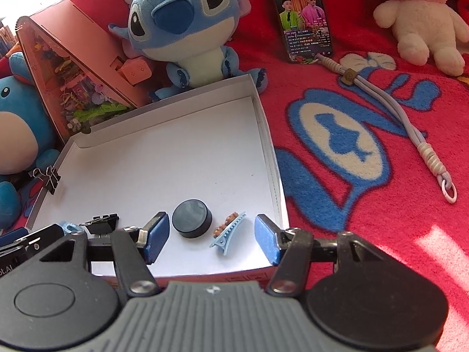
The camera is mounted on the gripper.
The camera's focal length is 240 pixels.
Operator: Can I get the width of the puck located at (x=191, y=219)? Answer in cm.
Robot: 3.2 centimetres
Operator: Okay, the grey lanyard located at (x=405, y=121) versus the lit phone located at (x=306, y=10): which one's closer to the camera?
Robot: The grey lanyard
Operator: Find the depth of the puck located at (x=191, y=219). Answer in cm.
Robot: 19.6 centimetres
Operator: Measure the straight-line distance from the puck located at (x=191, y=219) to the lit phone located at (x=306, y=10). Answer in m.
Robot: 0.329 metres
